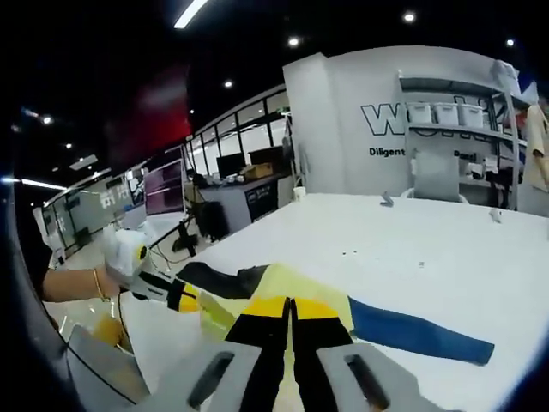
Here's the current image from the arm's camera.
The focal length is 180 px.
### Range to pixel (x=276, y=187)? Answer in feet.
Roughly 8.7 feet

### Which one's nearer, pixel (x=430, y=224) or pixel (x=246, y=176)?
Pixel (x=430, y=224)

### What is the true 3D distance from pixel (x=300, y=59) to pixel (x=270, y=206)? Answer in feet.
Roughly 8.0 feet

